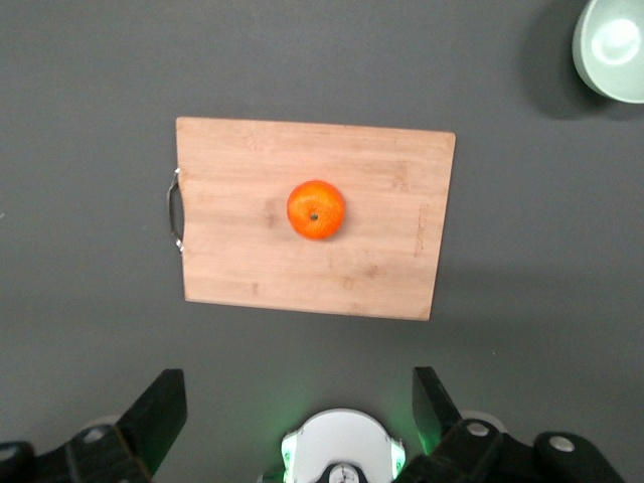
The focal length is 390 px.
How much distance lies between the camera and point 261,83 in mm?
457

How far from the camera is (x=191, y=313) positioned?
546mm

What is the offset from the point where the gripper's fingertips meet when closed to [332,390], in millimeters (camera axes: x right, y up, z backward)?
(21, -149, -402)

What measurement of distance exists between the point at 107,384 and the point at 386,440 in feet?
1.42

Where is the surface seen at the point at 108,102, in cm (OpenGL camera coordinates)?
(-26.6, 17.6, -47.4)

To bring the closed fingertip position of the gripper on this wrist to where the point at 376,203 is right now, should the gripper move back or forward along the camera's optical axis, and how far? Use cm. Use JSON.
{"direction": "forward", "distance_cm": 31.2}

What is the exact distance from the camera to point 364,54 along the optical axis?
0.44 metres

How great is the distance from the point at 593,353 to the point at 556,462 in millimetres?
545

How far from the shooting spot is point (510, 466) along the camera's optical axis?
9.9cm

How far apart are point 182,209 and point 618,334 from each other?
59.9cm

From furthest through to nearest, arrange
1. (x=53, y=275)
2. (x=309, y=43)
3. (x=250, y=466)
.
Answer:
(x=250, y=466), (x=53, y=275), (x=309, y=43)

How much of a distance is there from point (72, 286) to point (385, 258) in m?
0.44

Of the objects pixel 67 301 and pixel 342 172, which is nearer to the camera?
pixel 342 172

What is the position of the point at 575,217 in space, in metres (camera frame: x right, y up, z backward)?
(0.309, 0.035, -0.477)

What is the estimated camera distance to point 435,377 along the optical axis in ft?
0.45

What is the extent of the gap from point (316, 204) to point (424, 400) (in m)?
0.32

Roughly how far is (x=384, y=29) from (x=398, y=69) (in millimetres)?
46

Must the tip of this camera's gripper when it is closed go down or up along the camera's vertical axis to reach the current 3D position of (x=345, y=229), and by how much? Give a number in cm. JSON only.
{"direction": "up", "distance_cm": 8.2}

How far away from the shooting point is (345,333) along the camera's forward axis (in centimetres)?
53.9

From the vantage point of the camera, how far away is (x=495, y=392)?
1.810 feet

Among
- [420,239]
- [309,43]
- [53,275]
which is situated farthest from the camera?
[53,275]

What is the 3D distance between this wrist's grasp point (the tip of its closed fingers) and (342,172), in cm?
34.1

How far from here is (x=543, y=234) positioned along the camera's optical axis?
0.49 metres

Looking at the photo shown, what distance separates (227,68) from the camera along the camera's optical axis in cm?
45.5

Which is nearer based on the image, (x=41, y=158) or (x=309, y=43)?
(x=309, y=43)

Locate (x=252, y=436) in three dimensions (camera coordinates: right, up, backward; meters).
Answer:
(-0.113, -0.294, -0.599)

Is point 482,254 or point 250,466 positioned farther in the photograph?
point 250,466
